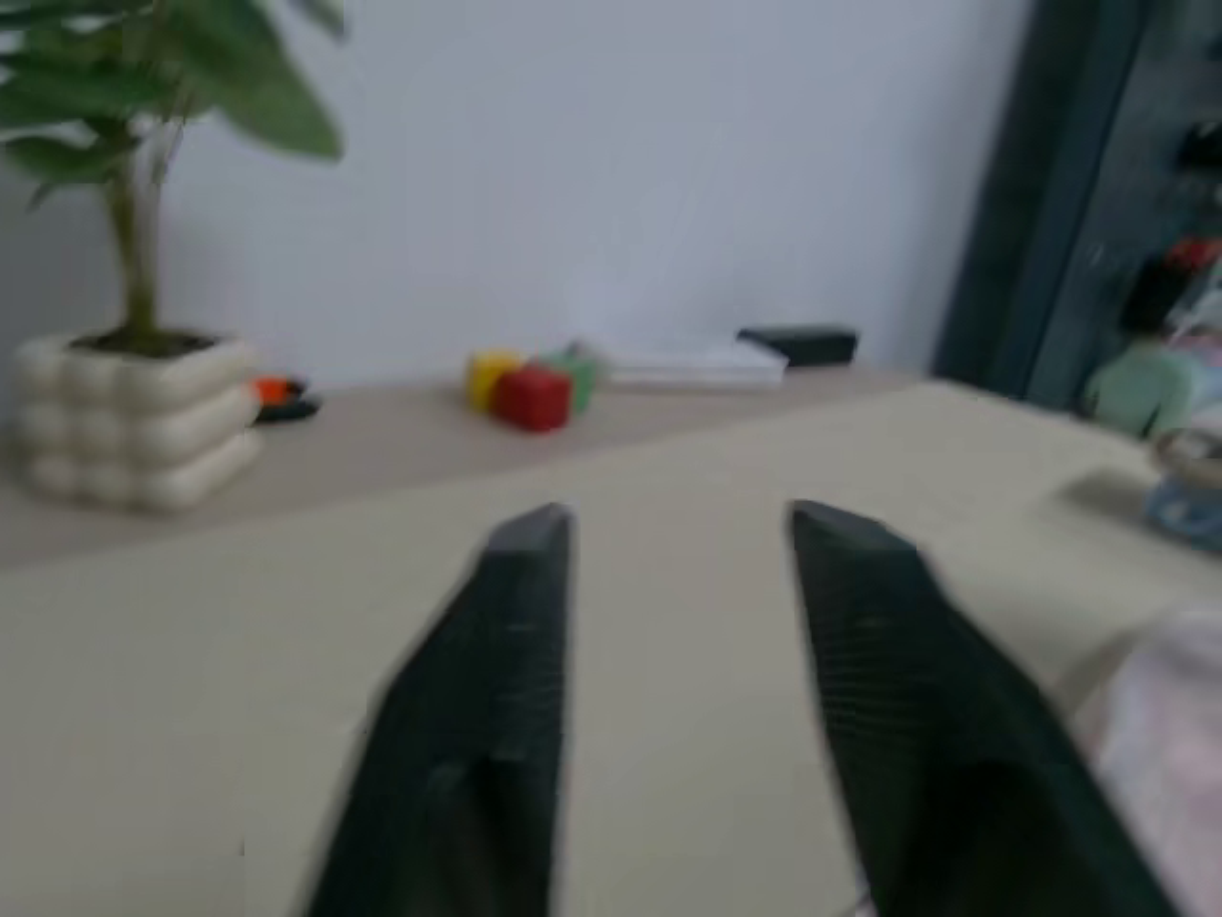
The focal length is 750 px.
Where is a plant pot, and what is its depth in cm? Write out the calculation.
Pixel: (121, 430)
Edges: (135, 506), (138, 357)
Apparent size = sqrt((138 - 135)**2 + (506 - 357)**2) = 149 px
True size ~ 7.9 cm
Distance from the camera = focal length * true size / apparent size = 750 * 7.9 / 149 = 39.8 cm
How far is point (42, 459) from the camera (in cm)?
39.4
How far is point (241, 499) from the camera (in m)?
0.41
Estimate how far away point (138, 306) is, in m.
0.40
